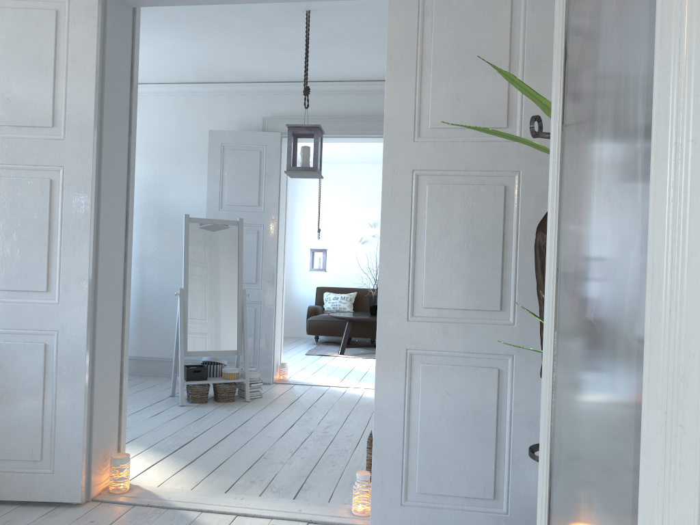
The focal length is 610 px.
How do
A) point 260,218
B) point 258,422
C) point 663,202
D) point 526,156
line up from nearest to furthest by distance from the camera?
point 663,202, point 526,156, point 258,422, point 260,218

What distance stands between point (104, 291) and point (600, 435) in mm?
2303

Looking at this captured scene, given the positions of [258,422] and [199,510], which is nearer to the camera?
[199,510]

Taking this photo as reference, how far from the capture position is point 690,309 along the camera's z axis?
1.19ft

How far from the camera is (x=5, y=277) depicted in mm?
2641

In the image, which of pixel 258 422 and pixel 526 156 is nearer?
pixel 526 156

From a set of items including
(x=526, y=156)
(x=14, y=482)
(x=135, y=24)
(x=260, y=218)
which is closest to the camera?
(x=526, y=156)

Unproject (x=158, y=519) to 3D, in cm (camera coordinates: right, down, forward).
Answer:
(-81, 104, 256)

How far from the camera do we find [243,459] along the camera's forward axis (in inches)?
134

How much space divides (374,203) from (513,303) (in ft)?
24.0

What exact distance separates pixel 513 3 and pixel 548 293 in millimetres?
1917

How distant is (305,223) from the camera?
975cm

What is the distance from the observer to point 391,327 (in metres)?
2.44

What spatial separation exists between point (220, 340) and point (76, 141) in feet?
8.38

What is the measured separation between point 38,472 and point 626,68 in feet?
10.3

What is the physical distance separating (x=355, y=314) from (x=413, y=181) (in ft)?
19.8

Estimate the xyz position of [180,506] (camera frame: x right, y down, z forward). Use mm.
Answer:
(-745, 1028, 2671)

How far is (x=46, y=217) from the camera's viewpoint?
8.67 feet

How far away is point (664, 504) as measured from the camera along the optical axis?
1.28 ft

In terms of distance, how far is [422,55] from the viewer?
7.97 ft

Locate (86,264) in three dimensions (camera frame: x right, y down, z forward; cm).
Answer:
(-115, -4, 264)

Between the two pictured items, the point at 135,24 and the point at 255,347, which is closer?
the point at 135,24

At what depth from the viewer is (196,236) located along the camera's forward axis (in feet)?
16.1
